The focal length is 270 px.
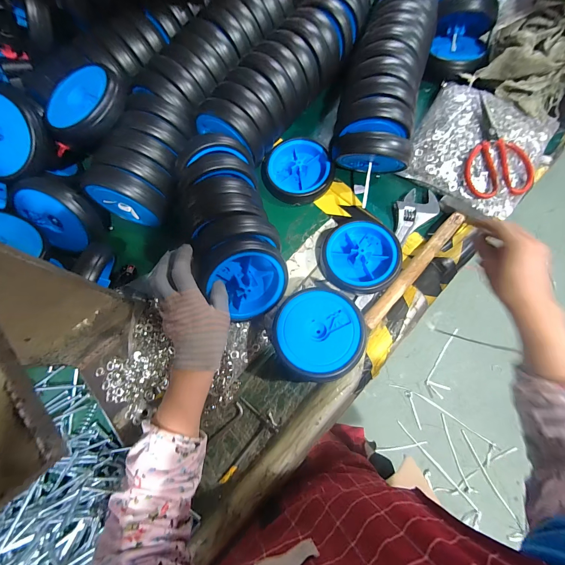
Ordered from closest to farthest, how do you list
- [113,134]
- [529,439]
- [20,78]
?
[529,439] < [113,134] < [20,78]

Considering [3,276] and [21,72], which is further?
[21,72]

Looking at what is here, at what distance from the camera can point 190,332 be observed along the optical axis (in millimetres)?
331

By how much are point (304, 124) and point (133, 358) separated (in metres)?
0.558

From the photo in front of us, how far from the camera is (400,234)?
50.1 cm

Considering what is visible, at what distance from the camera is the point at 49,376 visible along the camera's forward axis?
0.448m

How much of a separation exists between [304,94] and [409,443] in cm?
116.0

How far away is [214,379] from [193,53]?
1.845 ft

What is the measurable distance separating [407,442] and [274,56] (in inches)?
48.25

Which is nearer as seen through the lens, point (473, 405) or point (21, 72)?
point (21, 72)

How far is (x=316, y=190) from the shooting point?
527 mm

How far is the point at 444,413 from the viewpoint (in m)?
1.034

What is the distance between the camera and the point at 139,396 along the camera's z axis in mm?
426

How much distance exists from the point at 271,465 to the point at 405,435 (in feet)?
2.784

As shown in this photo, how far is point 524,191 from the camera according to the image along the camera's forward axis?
48.2 centimetres

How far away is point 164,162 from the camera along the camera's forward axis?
0.451 metres

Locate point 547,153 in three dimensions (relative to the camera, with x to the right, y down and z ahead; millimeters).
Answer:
(535, -260, 550)

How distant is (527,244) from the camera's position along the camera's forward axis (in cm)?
34.8

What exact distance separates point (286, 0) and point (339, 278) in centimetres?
56.7

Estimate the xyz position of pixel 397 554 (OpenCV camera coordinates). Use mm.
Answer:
(99, 233, 233)

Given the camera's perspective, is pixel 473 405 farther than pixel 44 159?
Yes

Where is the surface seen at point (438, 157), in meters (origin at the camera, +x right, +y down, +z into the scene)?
(0.289, -0.232, 0.505)

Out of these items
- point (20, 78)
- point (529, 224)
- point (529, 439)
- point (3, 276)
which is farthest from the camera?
point (529, 224)
